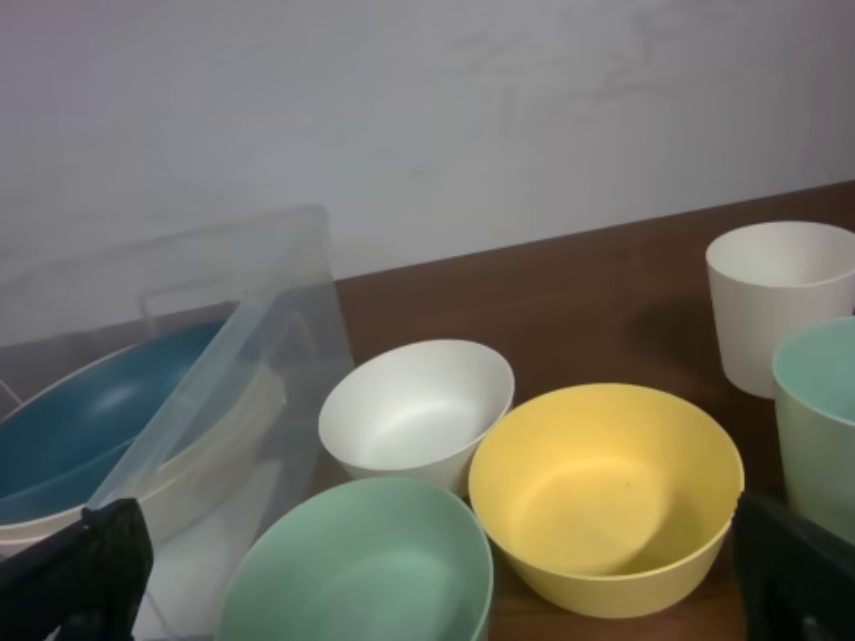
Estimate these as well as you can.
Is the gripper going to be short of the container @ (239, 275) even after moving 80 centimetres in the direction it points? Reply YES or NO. NO
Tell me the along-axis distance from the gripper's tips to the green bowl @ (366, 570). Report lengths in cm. 14.4 centimetres
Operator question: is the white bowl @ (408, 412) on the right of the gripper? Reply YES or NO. NO
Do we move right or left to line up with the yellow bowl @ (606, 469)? Right
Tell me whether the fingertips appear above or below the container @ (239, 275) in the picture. Below
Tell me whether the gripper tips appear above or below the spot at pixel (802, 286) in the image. Below
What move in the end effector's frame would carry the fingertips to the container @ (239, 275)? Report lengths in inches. 5.7 inches left, 3.2 inches down, 13.5 inches forward
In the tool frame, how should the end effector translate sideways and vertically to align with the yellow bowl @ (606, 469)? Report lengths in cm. 9.8 centimetres right, 13.6 centimetres down
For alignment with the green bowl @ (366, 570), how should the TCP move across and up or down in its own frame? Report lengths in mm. 32 millimetres left, 170 millimetres down
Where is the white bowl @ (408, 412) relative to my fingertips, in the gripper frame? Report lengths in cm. 1.4 centimetres left, 15.5 centimetres down, 26.6 centimetres forward
